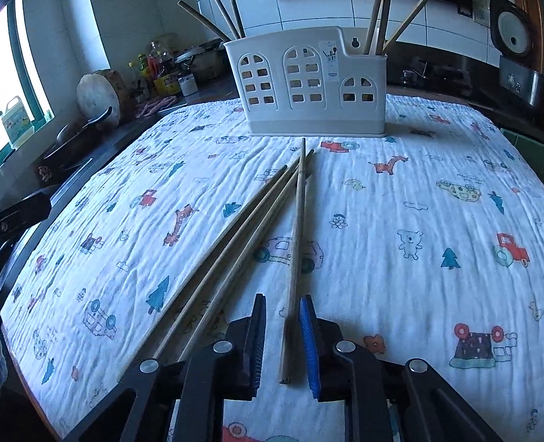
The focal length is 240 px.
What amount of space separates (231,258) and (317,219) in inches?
2.82

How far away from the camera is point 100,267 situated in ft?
0.65

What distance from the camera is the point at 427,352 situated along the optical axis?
97mm

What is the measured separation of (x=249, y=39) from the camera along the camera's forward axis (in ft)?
0.74

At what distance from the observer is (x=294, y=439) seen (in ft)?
0.27

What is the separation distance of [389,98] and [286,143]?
27.7 centimetres

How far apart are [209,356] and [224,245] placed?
4.64 inches

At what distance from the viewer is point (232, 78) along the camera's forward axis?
89.1 centimetres

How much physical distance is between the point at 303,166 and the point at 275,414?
0.20 metres

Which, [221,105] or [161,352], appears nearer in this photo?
[161,352]

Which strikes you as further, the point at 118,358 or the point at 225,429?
the point at 118,358

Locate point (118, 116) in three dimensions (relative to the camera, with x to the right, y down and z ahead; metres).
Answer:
(-0.617, -0.436, 0.763)

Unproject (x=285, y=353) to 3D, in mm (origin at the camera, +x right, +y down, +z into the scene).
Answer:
(7, 71, 115)

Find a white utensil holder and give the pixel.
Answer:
(307, 82)

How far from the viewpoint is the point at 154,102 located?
0.78 meters

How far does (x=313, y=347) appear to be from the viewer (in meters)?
0.07

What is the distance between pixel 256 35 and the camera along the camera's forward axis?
0.724 ft

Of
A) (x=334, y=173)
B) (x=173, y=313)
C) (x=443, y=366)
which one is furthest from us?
(x=334, y=173)
